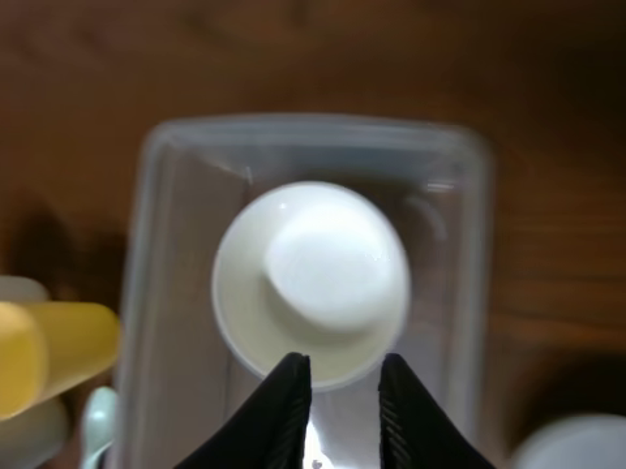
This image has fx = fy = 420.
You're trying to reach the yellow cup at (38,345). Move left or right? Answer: Left
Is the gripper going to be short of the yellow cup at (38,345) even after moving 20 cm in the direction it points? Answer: No
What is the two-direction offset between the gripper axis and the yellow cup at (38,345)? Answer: 19.1 cm to the left / 10.3 cm down
